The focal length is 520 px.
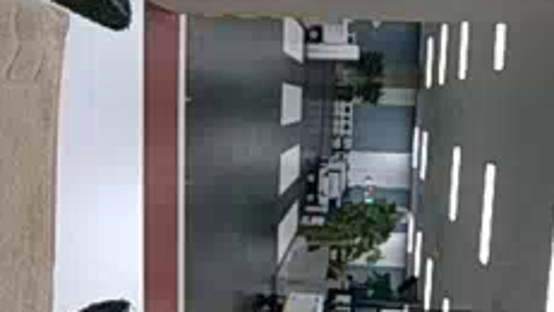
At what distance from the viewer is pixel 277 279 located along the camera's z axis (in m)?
6.831

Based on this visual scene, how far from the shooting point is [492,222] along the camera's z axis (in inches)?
238.37

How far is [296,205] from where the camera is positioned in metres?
8.677

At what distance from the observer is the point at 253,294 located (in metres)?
5.561

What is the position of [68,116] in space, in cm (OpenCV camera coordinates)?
(-19.2, -3.7, 50.9)

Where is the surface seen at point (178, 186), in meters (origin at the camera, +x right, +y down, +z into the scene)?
(-0.582, 0.182, 3.237)

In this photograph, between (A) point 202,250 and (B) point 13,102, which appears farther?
(A) point 202,250

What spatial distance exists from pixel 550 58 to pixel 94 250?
470.0 cm

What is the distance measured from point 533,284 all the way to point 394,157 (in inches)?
258.54

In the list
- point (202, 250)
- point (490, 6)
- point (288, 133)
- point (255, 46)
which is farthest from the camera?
point (288, 133)

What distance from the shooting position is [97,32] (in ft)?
1.818

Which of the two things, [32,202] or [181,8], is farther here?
[181,8]

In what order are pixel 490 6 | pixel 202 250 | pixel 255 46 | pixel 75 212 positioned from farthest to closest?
pixel 255 46
pixel 202 250
pixel 490 6
pixel 75 212

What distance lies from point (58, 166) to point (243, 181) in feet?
14.649

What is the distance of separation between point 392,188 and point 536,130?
6423 mm

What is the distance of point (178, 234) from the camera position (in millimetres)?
3273

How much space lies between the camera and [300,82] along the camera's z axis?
849.7cm

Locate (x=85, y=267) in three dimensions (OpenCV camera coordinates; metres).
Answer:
(-0.191, 0.113, 0.547)

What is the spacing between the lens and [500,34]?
608.5 centimetres

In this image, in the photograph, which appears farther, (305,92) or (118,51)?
(305,92)

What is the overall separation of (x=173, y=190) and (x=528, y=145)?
3496 millimetres

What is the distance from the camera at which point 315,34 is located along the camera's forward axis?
928.2cm

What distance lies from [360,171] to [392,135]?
1019 millimetres
